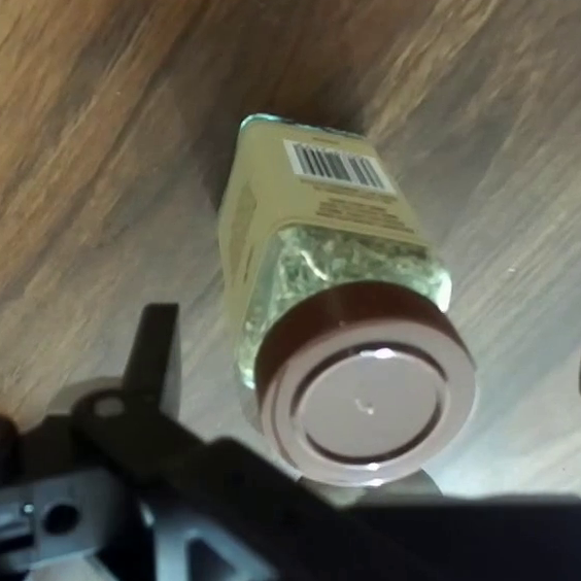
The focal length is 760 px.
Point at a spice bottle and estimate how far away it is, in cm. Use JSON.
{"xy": [351, 356], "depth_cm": 14.3}
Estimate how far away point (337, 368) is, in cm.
14.4
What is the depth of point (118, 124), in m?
0.227
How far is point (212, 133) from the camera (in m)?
0.232
